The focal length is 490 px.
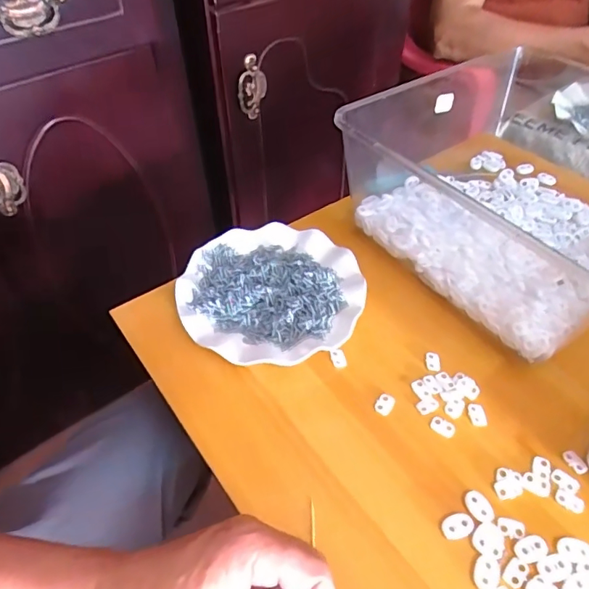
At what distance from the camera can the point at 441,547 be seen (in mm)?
345

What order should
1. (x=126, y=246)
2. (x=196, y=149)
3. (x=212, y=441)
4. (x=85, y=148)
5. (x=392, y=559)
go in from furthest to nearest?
(x=126, y=246)
(x=196, y=149)
(x=85, y=148)
(x=212, y=441)
(x=392, y=559)

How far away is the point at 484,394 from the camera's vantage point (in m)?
0.427

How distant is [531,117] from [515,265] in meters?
0.377

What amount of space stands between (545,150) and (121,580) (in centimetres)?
76.3

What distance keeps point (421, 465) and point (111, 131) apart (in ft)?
1.857

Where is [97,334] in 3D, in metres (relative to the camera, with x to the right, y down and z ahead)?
(-0.312, 0.064, 0.779)

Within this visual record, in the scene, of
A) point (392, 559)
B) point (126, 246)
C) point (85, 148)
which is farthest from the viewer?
point (126, 246)

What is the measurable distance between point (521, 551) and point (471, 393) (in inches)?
5.01

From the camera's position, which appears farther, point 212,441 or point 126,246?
point 126,246

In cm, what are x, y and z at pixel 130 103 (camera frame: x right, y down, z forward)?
(-21.8, -25.5, 65.6)

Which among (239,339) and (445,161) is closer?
(239,339)

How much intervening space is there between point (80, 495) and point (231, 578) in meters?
0.289

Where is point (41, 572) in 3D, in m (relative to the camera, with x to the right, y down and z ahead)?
(-0.139, 0.153, 0.271)

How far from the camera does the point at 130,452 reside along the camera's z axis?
50.7 centimetres

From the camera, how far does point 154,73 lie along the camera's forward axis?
64.5 cm

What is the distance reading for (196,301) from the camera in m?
0.479

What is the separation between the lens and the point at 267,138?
0.771 m

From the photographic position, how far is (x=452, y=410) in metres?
0.419

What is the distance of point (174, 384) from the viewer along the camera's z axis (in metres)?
0.440

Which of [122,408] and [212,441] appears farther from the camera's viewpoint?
[122,408]

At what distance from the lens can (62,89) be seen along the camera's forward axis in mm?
591

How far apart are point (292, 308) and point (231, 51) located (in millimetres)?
383
